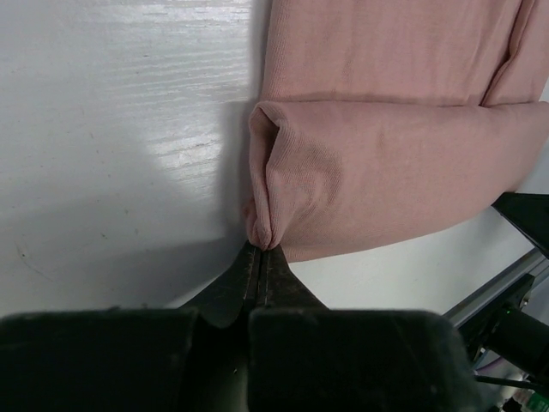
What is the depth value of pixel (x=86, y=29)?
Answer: 8.8 centimeters.
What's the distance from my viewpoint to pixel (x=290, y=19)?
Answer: 11.6 centimeters.
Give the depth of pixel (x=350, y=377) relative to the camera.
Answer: 3.0 centimeters.
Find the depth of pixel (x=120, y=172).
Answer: 10.7 centimeters.
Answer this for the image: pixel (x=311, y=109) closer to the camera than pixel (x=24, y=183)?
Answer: No.
